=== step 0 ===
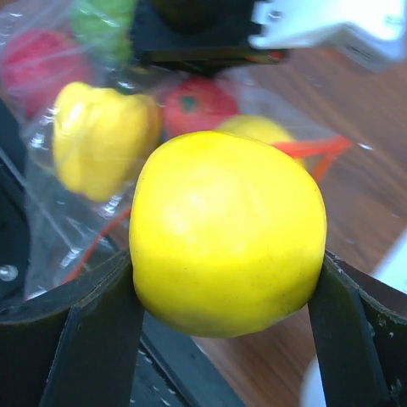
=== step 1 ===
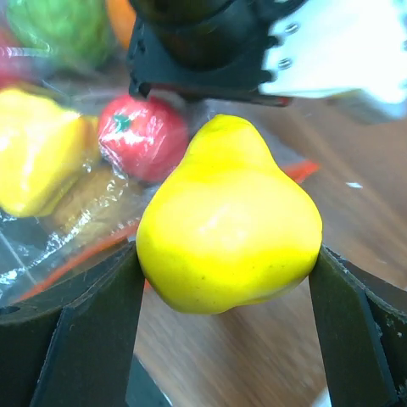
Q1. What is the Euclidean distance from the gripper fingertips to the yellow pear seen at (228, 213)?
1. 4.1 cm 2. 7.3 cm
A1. 1. 4.1 cm

